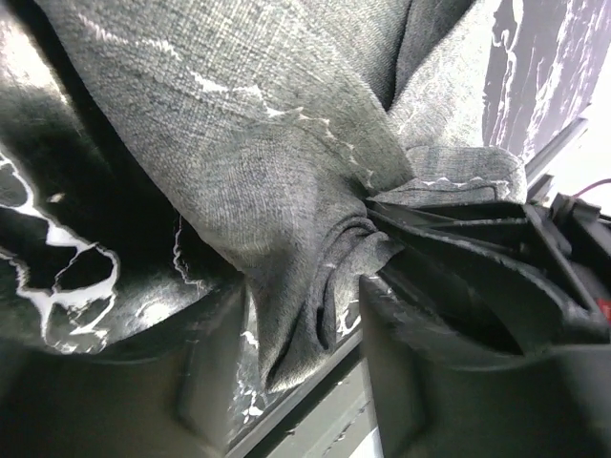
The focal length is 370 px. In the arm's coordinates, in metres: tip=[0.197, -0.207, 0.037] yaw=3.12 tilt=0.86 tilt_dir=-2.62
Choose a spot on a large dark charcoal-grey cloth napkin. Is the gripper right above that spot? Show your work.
Large dark charcoal-grey cloth napkin: pixel (246, 104)
Spot straight below the gripper: (302, 280)
Gap right in the image: about -0.013 m
Gap up in the image: about 0.068 m
Image right, in the arm's axes = (cos(yaw), sin(yaw)) = (cos(3.12), sin(3.12)) = (-1.000, 0.022)
Image up, in the arm's axes = (-sin(yaw), cos(yaw)) = (-0.022, -1.000)
Move = gap right * image right + gap up * image up = -0.013 * (-1.000, 0.022) + 0.068 * (-0.022, -1.000) = (0.012, -0.068) m
Target = tip + move = (0.197, -0.207) + (0.012, -0.068) = (0.209, -0.275) m
Distance to move = sqrt(0.012^2 + (-0.068)^2) = 0.069 m
Lined up (within 0.02 m)? 0.069 >= 0.02, so no
